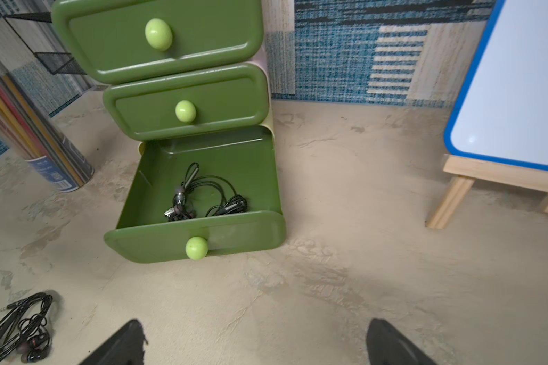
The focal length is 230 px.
Looking down the gripper's axis, how far ahead of the tips is the whiteboard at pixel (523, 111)?
(A) 494 mm (B) 75 mm (C) 263 mm (D) 140 mm
(D) 140 mm
Does the robot need to move its hand up or down, as its camera sees things, to point at the round green knob at pixel (157, 30)?
(A) up (B) down
(A) up
Please give the horizontal and the vertical move that line up the jaws with the whiteboard.
(A) 216 mm to the right, then 64 mm down (B) 216 mm to the left, then 64 mm up (C) 216 mm to the left, then 64 mm down (D) 216 mm to the right, then 64 mm up
(D) 216 mm to the right, then 64 mm up
How distant is the bottom drawer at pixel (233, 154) from the gripper fingertips?
(A) 169 mm (B) 332 mm (C) 44 mm (D) 86 mm
(B) 332 mm
Does the end effector need a leftward or rightward shift to align with the round green knob at pixel (157, 30)?
(A) right (B) left
(B) left
